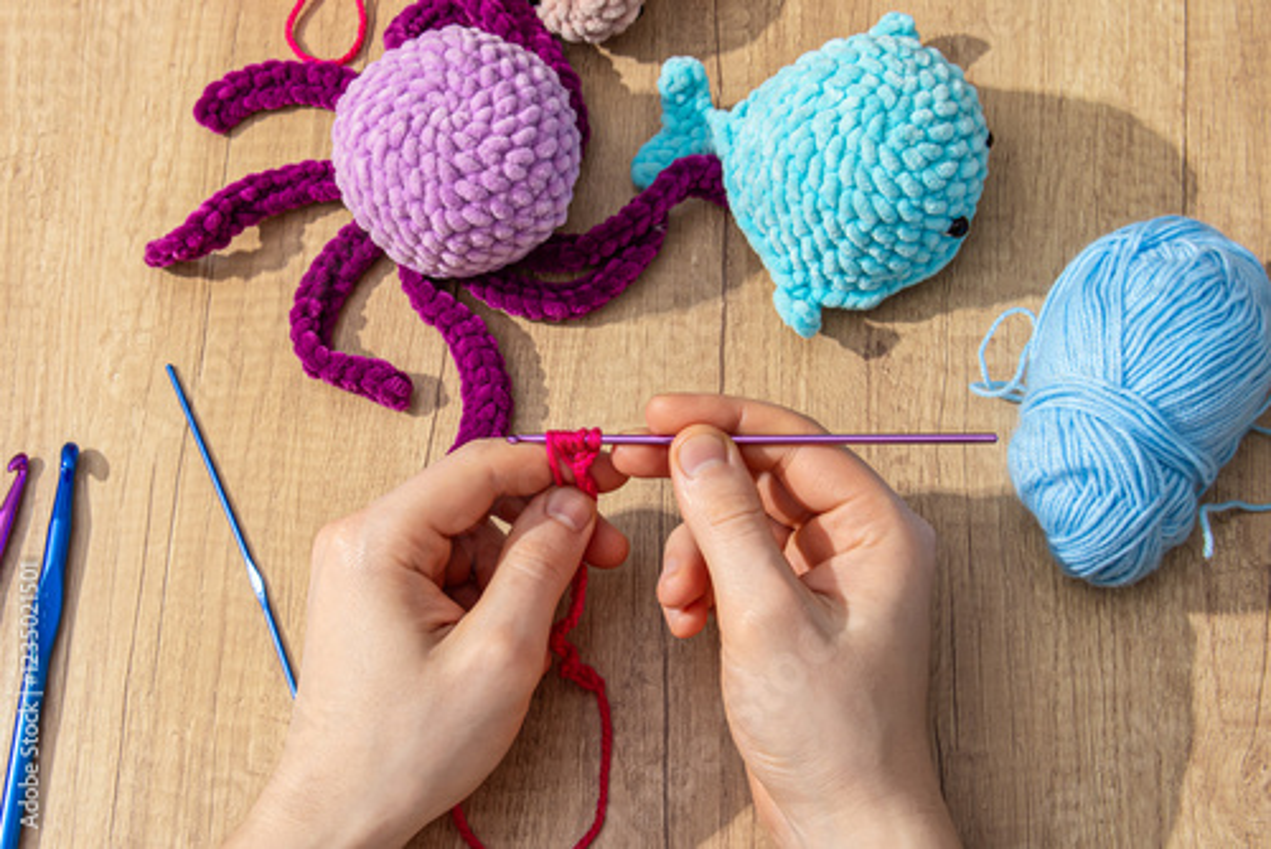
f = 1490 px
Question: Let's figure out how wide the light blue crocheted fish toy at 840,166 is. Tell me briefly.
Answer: About 97mm across.

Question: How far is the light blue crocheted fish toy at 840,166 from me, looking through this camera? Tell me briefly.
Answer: Approximately 483mm.

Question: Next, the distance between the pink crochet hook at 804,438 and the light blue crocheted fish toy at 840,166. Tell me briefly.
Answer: Approximately 94mm.

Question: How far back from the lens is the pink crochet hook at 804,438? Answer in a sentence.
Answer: The pink crochet hook at 804,438 sits about 452mm away.

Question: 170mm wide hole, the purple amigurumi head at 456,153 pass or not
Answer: yes

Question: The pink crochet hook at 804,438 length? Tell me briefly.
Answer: About 145mm, I think.

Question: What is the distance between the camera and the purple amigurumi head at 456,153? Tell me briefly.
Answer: 480mm.

